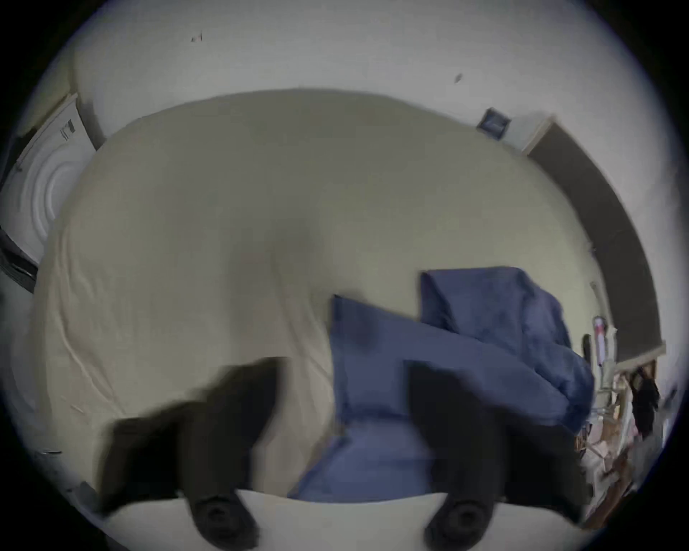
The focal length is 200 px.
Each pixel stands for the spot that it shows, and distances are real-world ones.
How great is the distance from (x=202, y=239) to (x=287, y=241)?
0.105m

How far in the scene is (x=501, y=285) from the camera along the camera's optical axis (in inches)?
8.87

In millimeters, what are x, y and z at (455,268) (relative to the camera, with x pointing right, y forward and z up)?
(139, 232, 10)

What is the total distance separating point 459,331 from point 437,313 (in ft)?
0.109

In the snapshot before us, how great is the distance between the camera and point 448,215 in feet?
0.897

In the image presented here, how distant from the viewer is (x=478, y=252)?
256 mm

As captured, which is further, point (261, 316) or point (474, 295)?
point (474, 295)

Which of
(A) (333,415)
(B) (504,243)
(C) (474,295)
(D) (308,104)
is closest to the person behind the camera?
(A) (333,415)

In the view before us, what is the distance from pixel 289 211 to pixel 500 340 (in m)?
0.305

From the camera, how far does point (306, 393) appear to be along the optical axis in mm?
159

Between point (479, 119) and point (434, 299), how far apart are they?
1.015 meters

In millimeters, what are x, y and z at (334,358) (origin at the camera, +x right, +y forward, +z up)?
(-10, 173, -73)

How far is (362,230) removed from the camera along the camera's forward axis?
233mm

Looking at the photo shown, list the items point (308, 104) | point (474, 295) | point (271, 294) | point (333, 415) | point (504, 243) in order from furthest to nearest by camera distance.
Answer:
point (308, 104), point (504, 243), point (474, 295), point (271, 294), point (333, 415)

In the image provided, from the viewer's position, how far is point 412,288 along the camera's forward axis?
213mm

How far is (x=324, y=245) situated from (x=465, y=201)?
26.4cm

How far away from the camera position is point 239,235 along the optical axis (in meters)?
0.206

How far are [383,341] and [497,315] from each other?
16.0 cm

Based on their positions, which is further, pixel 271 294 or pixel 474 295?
pixel 474 295

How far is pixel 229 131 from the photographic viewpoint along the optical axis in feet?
0.964

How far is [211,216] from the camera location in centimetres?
20.9

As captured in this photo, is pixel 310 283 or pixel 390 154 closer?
pixel 310 283

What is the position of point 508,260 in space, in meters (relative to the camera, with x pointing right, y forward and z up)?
(0.268, 0.264, 0.026)
